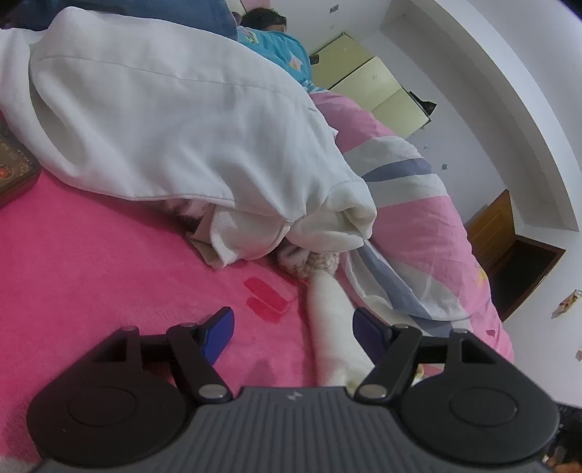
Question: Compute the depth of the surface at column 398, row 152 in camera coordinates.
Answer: Around 42.2 cm

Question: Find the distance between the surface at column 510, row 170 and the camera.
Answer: Around 213.3 cm

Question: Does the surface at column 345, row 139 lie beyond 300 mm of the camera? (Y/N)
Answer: Y

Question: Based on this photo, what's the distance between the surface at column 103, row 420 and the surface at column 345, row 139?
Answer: Around 49.6 cm

